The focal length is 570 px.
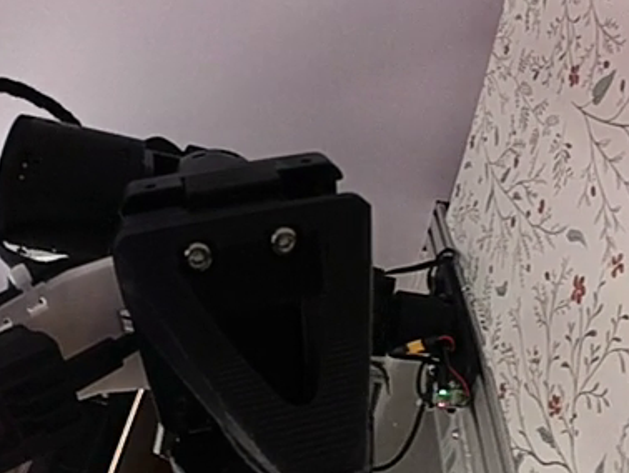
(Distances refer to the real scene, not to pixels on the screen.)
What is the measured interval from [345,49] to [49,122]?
506mm

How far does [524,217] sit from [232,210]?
0.363 metres

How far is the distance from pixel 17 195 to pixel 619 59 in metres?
0.347

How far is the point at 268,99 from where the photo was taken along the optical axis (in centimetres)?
70.2

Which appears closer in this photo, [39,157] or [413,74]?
[39,157]

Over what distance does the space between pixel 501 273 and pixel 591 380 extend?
18.8cm

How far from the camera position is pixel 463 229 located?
0.626 meters

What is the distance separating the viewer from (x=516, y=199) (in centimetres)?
47.3

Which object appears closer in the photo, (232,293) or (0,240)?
(232,293)

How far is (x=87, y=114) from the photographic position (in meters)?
0.719

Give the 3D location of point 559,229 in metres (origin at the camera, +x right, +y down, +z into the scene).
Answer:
(0.176, -0.008, 0.383)

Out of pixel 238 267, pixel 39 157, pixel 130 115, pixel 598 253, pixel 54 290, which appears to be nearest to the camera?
pixel 238 267

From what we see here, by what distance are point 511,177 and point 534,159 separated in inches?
1.83

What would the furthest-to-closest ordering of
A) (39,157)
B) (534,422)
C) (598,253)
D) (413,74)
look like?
1. (413,74)
2. (534,422)
3. (598,253)
4. (39,157)

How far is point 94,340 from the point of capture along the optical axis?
0.566ft

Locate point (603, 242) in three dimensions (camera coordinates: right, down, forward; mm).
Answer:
(176, 1, 318)

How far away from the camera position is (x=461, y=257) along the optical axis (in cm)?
60.7

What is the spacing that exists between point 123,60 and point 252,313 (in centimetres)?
63.9

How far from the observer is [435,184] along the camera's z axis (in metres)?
0.744

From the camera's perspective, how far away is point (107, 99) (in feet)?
2.322

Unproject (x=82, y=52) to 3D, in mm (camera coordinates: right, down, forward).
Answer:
(-300, -245, 677)

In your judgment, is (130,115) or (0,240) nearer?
(0,240)

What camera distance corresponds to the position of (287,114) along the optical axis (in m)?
0.711
